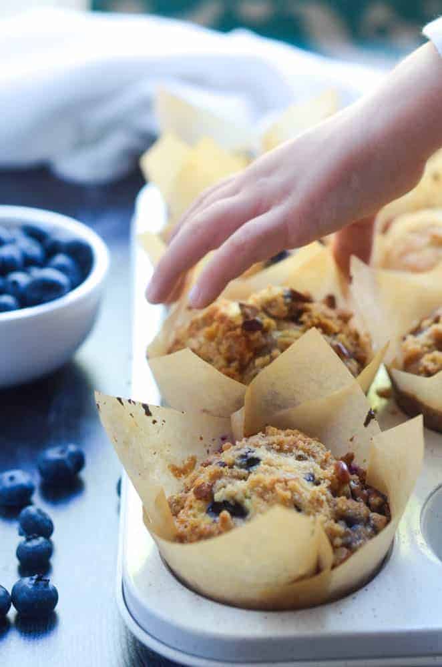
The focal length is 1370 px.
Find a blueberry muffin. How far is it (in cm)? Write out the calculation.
Position in the image: (280, 484)
Edge pixels: (170, 496), (384, 496)
Apparent span = 384 - 170 = 214 px
True span ≈ 6.7 cm
Distance from the camera = focal length · true span / apparent span = 1370 · 6.7 / 214 = 42.9 cm
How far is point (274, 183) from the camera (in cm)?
49.3
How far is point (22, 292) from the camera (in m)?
0.546
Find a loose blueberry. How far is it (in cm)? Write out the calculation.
Position in the image: (60, 463)
Edge pixels: (40, 473), (83, 453)
Apparent span = √((83 - 40)² + (473 - 453)²) = 47 px
True span ≈ 1.7 cm
Distance from the camera = focal length · true span / apparent span = 1370 · 1.7 / 47 = 49.6 cm
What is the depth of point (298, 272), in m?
0.551
